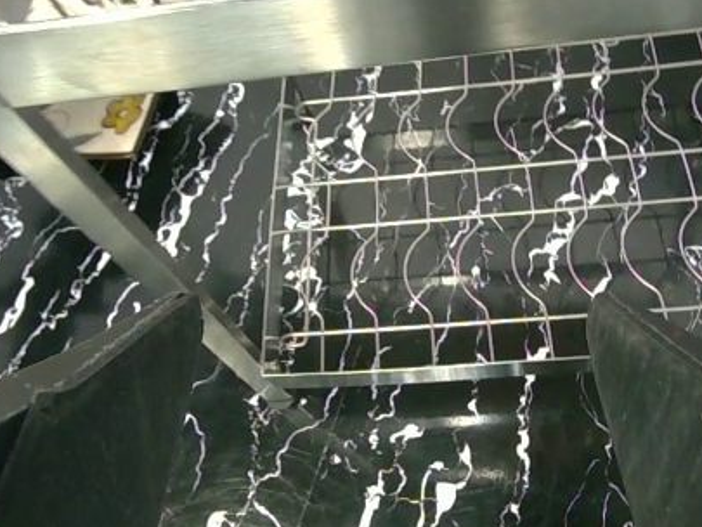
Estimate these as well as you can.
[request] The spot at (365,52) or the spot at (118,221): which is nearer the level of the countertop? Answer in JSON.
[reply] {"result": "spot at (118,221)"}
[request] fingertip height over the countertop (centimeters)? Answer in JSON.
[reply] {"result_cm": 34.4}
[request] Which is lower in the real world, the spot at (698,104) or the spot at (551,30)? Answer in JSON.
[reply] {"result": "spot at (698,104)"}
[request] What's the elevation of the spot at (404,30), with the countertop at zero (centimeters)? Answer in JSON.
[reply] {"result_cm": 35.1}
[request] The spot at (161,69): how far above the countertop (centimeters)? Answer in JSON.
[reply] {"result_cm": 34.7}
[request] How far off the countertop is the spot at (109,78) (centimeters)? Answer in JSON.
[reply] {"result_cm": 34.6}
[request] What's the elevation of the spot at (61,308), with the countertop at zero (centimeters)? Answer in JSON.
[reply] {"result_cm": 0.0}
